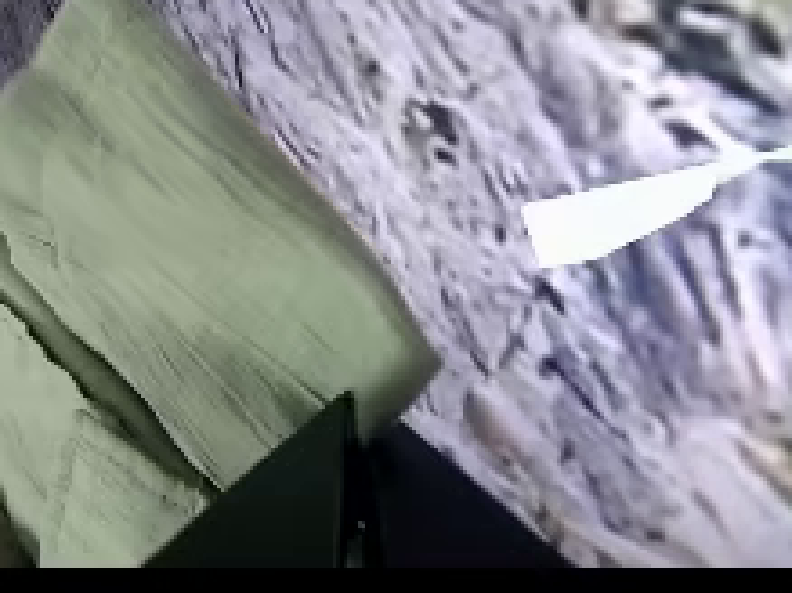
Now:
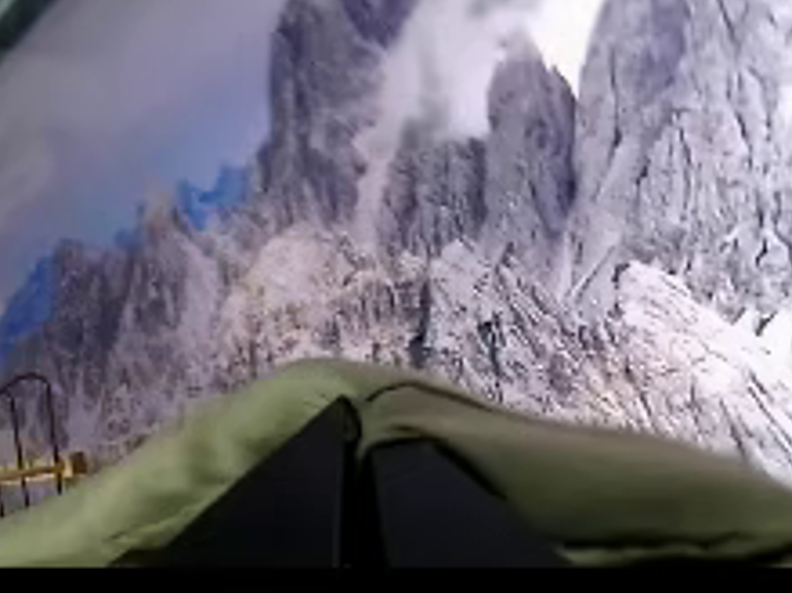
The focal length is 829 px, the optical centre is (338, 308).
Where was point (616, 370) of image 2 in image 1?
out of view
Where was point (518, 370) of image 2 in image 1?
out of view
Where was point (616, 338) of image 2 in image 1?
out of view
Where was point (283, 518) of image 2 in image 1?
on the gripper
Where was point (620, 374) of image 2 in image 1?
out of view
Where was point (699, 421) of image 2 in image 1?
out of view
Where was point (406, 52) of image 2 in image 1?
out of view
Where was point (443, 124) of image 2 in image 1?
out of view
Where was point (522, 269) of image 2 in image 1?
out of view
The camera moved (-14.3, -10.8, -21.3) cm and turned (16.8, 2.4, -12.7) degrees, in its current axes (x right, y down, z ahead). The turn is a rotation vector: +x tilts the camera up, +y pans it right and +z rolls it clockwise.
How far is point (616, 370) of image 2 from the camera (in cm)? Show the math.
In image 1: out of view, so can't triangulate
Estimated depth ≈ 41.2 cm
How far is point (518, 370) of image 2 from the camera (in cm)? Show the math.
In image 1: out of view, so can't triangulate
Estimated depth ≈ 44.4 cm
